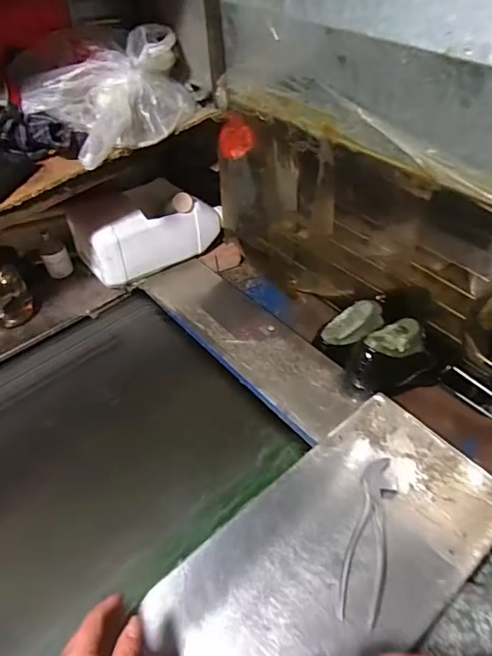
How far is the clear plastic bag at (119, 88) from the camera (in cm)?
67.5
